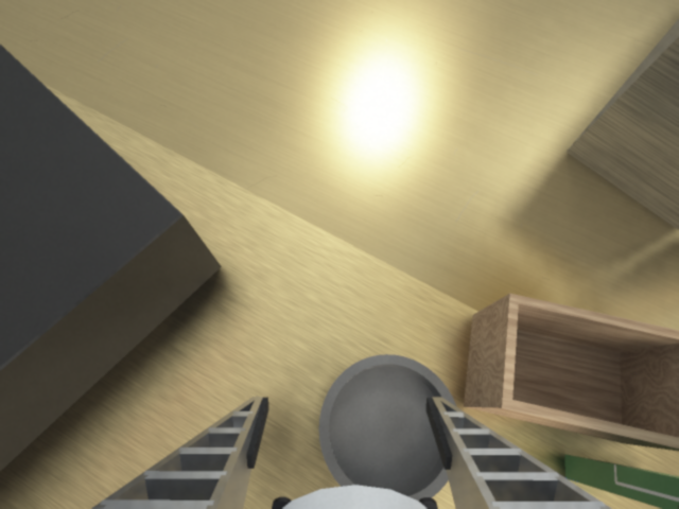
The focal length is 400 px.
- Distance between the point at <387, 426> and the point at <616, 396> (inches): 4.9
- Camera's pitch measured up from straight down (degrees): 20
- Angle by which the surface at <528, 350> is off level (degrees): 0
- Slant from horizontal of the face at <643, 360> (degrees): 90
